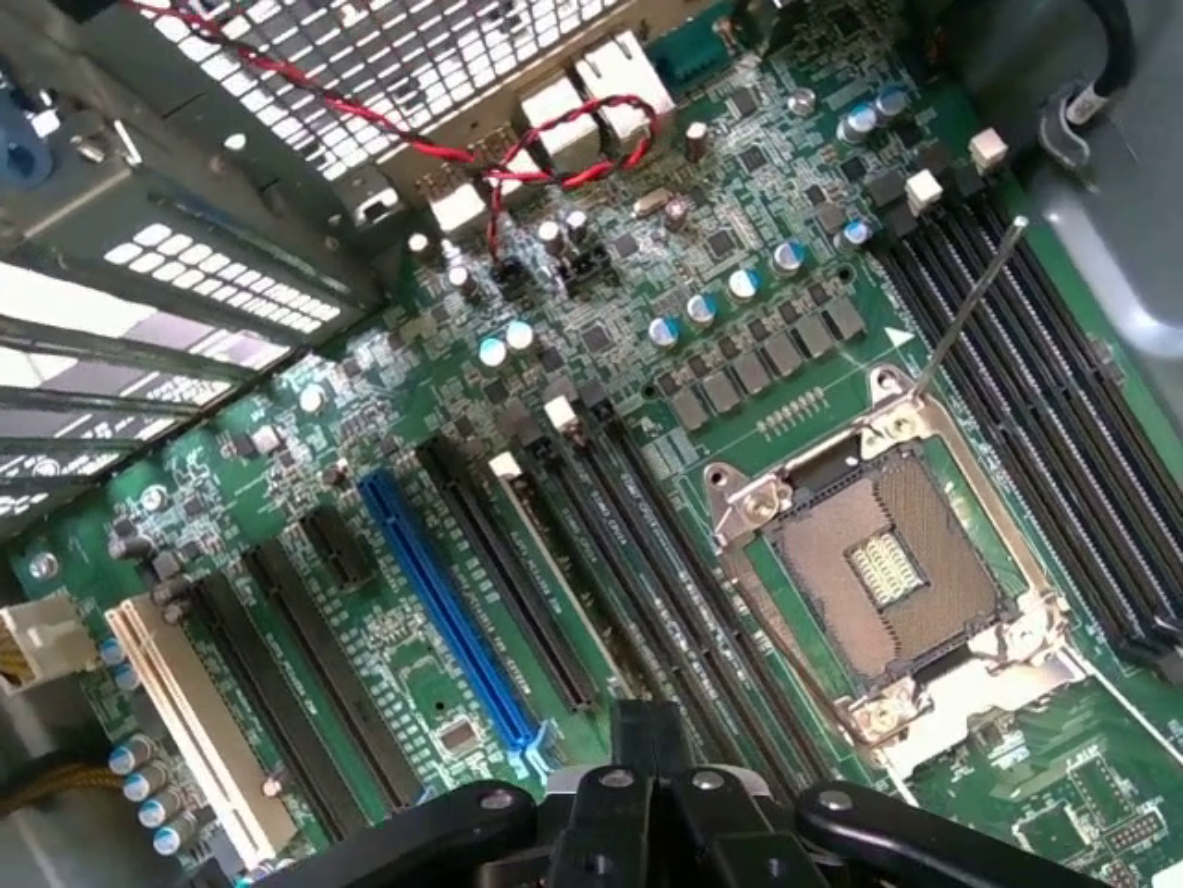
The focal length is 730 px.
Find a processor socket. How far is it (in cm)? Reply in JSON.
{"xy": [884, 578], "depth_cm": 21.2}
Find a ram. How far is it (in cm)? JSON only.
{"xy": [572, 574], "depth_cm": 21.5}
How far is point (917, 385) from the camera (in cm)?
20.3
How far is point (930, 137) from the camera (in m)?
0.211
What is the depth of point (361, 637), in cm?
22.1
